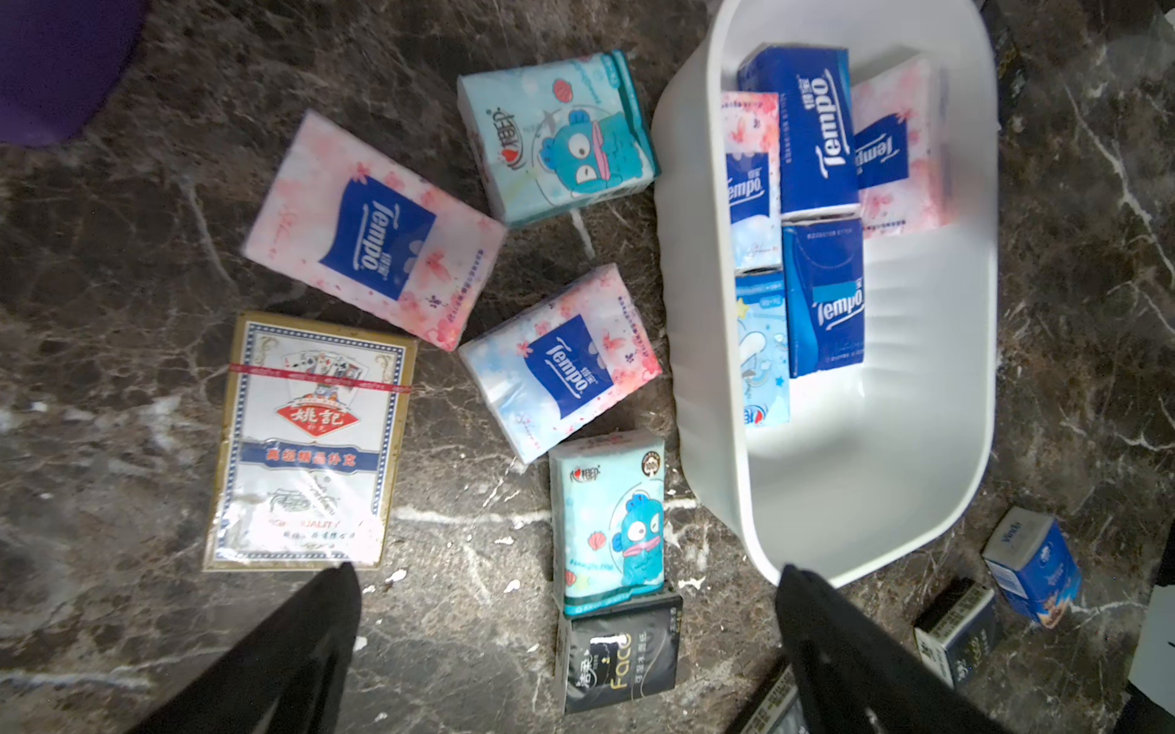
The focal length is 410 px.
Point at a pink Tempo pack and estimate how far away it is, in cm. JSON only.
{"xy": [357, 227], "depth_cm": 14.2}
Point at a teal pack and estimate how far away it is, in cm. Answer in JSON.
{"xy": [557, 128], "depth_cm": 16.2}
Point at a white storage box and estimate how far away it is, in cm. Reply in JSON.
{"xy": [834, 490], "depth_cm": 24.5}
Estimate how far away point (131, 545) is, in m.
0.152
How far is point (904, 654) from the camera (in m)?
0.071
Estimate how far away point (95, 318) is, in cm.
14.3
